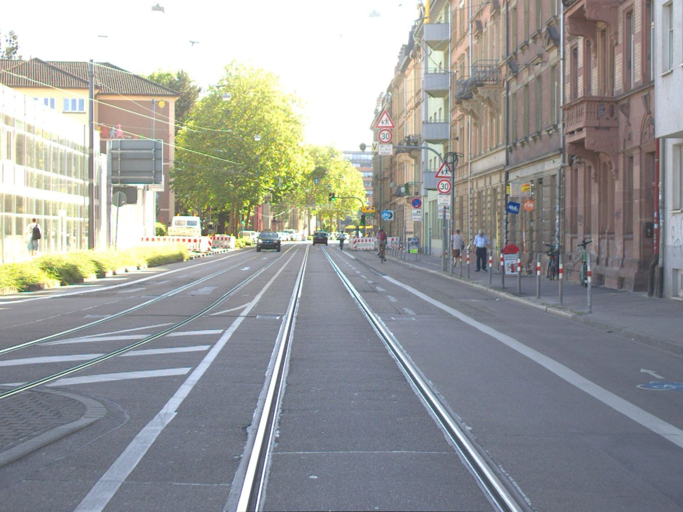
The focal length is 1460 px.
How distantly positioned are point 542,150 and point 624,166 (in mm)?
14171

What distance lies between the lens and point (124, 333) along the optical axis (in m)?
20.2

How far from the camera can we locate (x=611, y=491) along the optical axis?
8.61 m

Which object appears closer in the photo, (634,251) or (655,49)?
(655,49)

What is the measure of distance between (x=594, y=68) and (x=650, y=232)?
348 inches

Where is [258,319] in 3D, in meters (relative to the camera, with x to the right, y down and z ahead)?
(-1.33, 1.02, 23.59)

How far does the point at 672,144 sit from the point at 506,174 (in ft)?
101

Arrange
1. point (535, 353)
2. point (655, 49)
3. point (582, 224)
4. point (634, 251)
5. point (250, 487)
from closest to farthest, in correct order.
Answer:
1. point (250, 487)
2. point (535, 353)
3. point (655, 49)
4. point (634, 251)
5. point (582, 224)

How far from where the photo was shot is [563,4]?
1896 inches

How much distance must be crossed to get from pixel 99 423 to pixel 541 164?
1691 inches

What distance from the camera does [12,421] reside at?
11097 mm

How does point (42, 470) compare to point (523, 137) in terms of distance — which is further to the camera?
point (523, 137)

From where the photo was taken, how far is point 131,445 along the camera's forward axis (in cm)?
1005

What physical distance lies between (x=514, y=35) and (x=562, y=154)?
13.9 meters

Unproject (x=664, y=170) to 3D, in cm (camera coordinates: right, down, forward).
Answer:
(769, -203, 3469)

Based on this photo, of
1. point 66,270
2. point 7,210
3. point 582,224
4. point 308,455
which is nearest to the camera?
point 308,455

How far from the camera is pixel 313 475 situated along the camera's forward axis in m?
9.00

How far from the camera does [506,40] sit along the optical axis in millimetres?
63781

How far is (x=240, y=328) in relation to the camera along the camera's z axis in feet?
70.4

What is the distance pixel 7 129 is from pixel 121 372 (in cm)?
4210

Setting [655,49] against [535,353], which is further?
[655,49]

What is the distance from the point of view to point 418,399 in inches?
517

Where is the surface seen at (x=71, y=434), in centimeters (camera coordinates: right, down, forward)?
(-191, 126, 1039)
